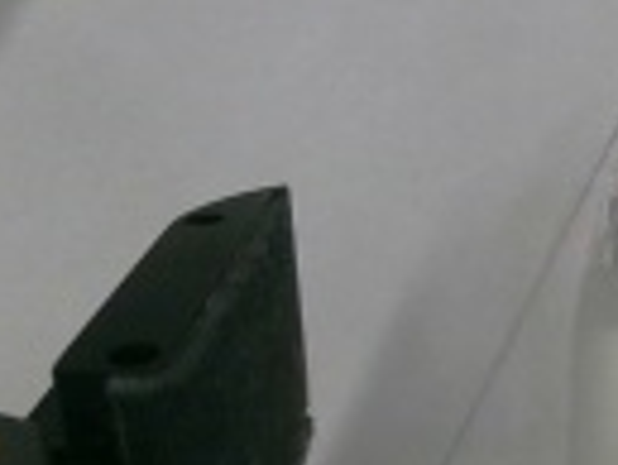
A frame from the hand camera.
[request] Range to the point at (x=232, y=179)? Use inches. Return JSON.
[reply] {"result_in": 5.8}
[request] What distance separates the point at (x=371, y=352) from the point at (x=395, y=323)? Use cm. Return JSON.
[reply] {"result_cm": 0.5}
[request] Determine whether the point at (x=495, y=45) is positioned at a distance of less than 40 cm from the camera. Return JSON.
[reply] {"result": true}
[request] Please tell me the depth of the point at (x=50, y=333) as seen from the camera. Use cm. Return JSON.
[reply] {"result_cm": 14.5}
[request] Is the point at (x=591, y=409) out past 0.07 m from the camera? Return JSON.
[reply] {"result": true}
